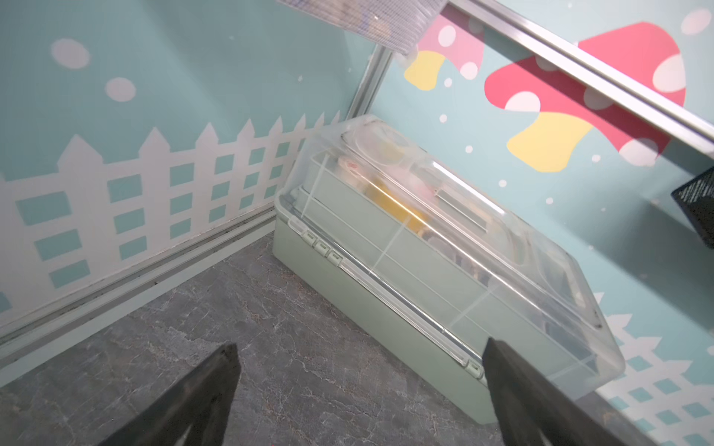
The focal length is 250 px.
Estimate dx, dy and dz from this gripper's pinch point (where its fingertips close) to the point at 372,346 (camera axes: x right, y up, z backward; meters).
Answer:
(0.018, -0.129, -0.273)

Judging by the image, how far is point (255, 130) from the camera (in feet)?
1.242

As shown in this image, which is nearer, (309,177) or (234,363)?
(234,363)

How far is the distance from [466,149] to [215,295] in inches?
20.42

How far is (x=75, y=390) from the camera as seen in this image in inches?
8.64

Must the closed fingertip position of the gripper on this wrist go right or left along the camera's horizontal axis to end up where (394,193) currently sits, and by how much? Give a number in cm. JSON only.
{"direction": "right", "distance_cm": 3.6}

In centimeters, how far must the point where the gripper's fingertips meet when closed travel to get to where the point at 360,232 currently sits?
19.5

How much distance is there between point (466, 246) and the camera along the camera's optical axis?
0.258 meters

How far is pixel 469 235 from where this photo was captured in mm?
270

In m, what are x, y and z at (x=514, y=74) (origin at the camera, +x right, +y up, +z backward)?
(0.279, 0.241, -0.452)

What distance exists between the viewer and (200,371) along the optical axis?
0.079m

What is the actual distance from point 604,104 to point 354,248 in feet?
1.561

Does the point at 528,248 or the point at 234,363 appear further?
the point at 528,248

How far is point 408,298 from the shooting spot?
29.4 cm

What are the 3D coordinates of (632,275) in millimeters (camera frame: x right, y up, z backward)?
(519, -107, -475)

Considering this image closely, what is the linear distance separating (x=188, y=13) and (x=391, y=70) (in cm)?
40.8

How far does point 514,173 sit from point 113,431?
65.4cm

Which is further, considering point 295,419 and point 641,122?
point 641,122

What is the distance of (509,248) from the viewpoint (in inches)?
11.49

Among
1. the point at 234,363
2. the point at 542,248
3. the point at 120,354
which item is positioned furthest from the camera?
the point at 542,248

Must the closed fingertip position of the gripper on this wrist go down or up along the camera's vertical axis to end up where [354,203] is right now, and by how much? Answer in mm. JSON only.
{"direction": "up", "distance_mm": 64}

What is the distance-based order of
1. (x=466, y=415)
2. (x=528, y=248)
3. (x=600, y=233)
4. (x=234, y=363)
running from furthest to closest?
(x=600, y=233), (x=466, y=415), (x=528, y=248), (x=234, y=363)

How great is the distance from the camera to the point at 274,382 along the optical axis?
0.287 metres

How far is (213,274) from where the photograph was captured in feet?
1.121

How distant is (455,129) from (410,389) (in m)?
0.457

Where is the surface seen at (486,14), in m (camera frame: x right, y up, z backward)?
(0.212, 0.317, -0.417)

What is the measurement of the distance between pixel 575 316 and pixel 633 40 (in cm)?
41.2
